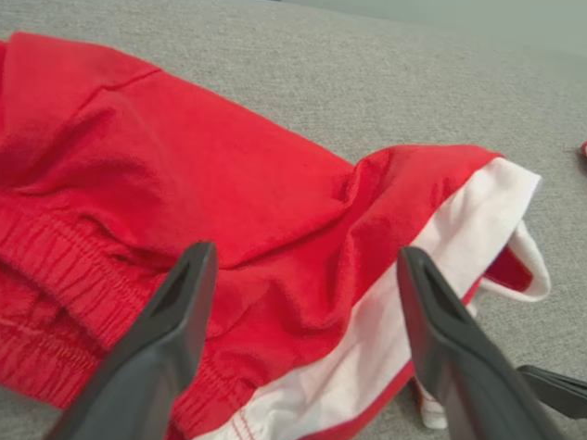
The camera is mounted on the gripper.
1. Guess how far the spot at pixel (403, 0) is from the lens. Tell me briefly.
67.5 cm.
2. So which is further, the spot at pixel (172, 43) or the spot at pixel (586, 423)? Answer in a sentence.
It would be the spot at pixel (172, 43).
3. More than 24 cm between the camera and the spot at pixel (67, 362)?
no
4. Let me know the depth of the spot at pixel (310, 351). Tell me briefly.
Somewhere near 14.1 cm.
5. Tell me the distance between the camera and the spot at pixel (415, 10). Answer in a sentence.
It's about 69.9 cm away.
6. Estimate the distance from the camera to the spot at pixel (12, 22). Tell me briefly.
21.5 cm or so.
